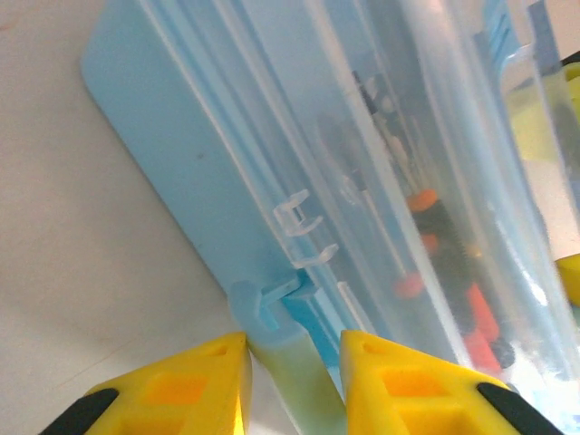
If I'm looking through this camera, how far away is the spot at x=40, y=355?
About 117 millimeters
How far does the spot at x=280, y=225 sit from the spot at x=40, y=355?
About 93 millimeters
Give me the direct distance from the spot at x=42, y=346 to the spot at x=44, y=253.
About 31 millimeters
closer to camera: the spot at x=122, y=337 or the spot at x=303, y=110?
The spot at x=303, y=110
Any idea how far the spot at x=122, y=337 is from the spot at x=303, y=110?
About 108 millimeters
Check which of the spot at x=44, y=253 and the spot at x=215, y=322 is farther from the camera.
The spot at x=215, y=322
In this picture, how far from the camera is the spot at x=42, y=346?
About 118 millimeters
